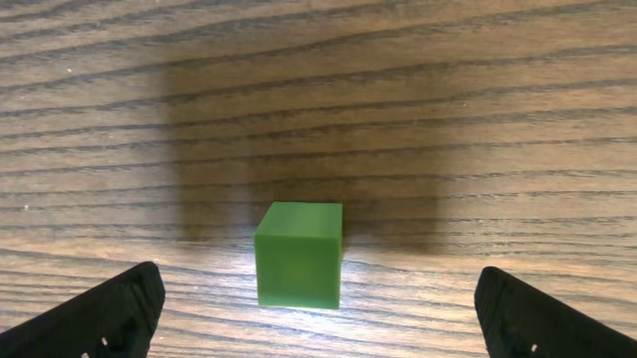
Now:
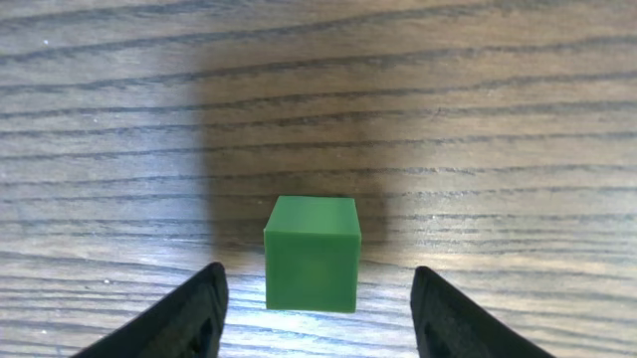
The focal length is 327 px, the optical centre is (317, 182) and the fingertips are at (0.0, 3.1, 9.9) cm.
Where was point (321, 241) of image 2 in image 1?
[305, 244]
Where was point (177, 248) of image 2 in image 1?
[184, 249]
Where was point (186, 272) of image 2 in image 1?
[193, 272]
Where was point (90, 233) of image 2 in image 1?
[108, 236]
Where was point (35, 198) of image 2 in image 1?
[62, 205]
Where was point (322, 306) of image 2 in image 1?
[308, 304]
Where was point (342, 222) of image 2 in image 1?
[326, 226]
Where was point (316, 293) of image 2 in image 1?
[301, 292]
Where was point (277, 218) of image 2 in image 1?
[267, 222]
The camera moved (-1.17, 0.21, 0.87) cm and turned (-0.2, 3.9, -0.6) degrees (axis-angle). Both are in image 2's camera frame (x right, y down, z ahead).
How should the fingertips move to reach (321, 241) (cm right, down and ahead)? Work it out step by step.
In image 1: (305, 244)
Lens distortion: small
Corrected for the turn = (305, 244) rotated by (0.2, -3.9, 0.6) degrees = (282, 243)
Parallax in x = 282 - 321 = -39 px
Pixels from centre = 282 - 317 = -35 px
Depth = (focal length * move right - pixels from centre * move ahead) / parallax = (327 * (-1.17) - (-35) * 0.87) / (-39) = (-382.59 - (-30.45)) / (-39) = -352.14 / (-39) = 9.0 cm
Right of the camera = (x - centre x) * depth / focal length = (321 - 317) * 9.0 / 327 = 0.1 cm
Down from the camera = (y - centre y) * depth / focal length = (241 - 182) * 9.0 / 327 = 1.6 cm
From the fingertips = (right, down, depth) - fingertips = (0.1, 1.6, 9.0) - (0.0, 3.1, 9.9) = (0.1, -1.5, -0.9) cm
Between the fingers? maybe
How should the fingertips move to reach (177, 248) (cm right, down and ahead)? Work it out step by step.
In image 1: (184, 249)
Lens distortion: small
Corrected for the turn = (184, 249) rotated by (0.2, -3.9, 0.6) degrees = (157, 248)
Parallax in x = 157 - 177 = -20 px
Pixels from centre = 157 - 317 = -160 px
Depth = (focal length * move right - pixels from centre * move ahead) / parallax = (327 * (-1.17) - (-160) * 0.87) / (-20) = (-382.59 - (-139.2)) / (-20) = -243.39 / (-20) = 12.2 cm
Right of the camera = (x - centre x) * depth / focal length = (177 - 317) * 12.2 / 327 = -5.2 cm
Down from the camera = (y - centre y) * depth / focal length = (248 - 182) * 12.2 / 327 = 2.5 cm
From the fingertips = (right, down, depth) - fingertips = (-5.2, 2.5, 12.2) - (0.0, 3.1, 9.9) = (-5.2, -0.6, 2.3) cm
Between the fingers? no
